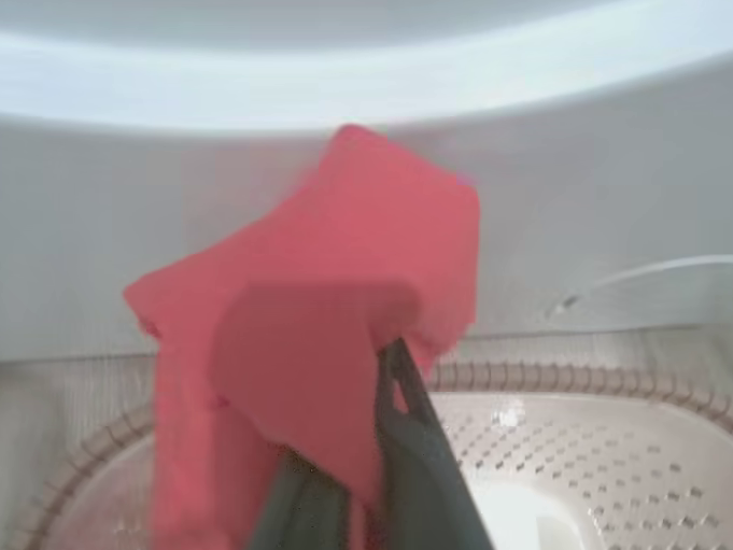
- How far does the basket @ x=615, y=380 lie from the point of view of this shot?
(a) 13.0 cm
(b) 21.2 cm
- (b)
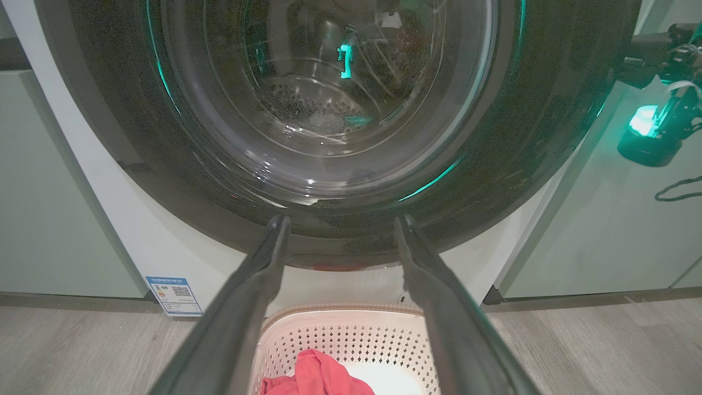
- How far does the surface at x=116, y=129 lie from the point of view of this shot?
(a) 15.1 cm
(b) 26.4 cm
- (b)
